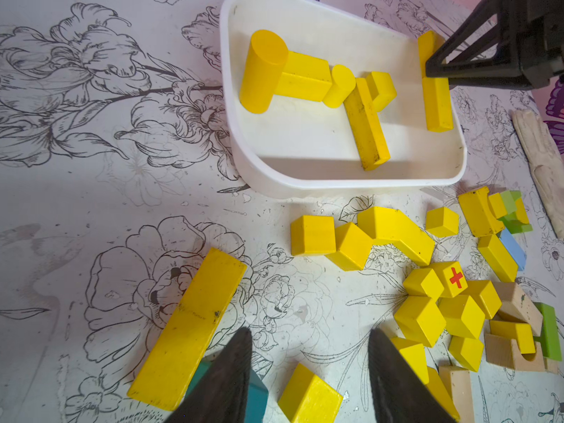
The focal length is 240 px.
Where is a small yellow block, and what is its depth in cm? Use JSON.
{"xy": [309, 397], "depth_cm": 16.2}
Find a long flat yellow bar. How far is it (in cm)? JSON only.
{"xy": [190, 326], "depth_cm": 15.6}
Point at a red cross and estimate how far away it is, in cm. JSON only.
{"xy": [453, 279], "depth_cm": 25.0}
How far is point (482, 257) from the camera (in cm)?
32.4
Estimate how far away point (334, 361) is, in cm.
20.5
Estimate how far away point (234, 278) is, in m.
0.174
